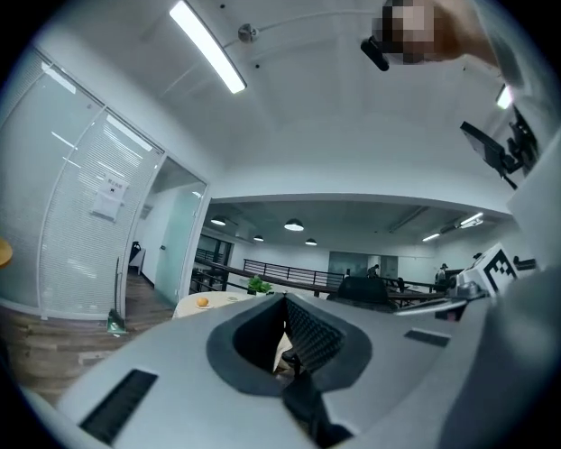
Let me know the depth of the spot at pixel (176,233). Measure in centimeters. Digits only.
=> 218.6
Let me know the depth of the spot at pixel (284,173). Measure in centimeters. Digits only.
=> 201.9
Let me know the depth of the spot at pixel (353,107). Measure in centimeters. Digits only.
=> 171.8
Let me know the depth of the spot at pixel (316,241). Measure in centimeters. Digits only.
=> 679.6
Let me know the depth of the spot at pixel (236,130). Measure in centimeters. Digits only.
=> 240.9
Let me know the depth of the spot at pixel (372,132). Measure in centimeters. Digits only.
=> 168.9
